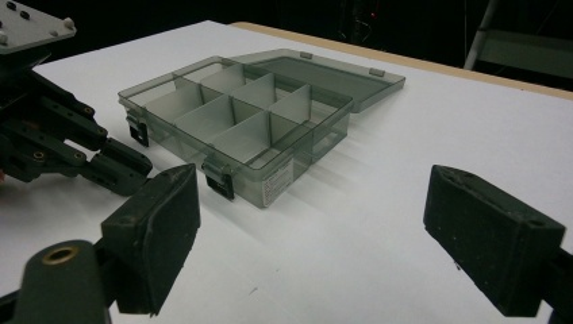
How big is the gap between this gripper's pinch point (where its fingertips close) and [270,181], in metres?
0.10

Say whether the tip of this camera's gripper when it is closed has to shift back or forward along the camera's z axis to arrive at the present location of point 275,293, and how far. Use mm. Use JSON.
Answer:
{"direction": "forward", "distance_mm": 59}

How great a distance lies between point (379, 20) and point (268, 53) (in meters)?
1.53

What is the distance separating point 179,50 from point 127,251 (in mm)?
510

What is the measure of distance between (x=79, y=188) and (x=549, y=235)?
0.957 feet

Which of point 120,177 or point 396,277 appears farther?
point 120,177

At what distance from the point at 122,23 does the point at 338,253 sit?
3.770 feet

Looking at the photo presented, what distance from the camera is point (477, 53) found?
135.3cm

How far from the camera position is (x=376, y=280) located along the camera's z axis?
0.18 m

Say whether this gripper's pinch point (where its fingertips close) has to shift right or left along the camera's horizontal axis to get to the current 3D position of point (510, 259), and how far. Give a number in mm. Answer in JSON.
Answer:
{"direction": "right", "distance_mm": 42}

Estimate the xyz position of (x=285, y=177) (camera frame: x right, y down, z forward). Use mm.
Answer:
(0, 12, 223)

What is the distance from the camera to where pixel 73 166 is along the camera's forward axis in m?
0.20

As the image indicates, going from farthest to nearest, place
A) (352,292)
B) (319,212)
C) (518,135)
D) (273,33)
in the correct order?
(273,33) > (518,135) > (319,212) > (352,292)

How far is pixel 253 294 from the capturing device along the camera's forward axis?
6.72 inches

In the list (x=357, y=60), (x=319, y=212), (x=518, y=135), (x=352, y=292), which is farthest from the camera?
(x=357, y=60)

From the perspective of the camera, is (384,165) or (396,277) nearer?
(396,277)

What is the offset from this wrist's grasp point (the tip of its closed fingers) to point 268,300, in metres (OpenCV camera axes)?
(-0.019, 0.073, 0.056)

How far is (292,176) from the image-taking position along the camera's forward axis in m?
0.23

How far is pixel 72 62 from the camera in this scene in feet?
1.55

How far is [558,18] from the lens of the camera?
4.633 ft

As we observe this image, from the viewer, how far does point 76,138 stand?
0.23 meters

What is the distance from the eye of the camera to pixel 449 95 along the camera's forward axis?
0.35m

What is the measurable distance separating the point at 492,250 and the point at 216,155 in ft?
0.57

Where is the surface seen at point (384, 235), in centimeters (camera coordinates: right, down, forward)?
(6.7, 5.0, 20.0)

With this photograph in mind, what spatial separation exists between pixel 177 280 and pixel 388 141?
21.7cm

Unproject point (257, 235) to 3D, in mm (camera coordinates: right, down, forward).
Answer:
(-20, 51, 203)

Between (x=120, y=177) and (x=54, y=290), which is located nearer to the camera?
(x=54, y=290)
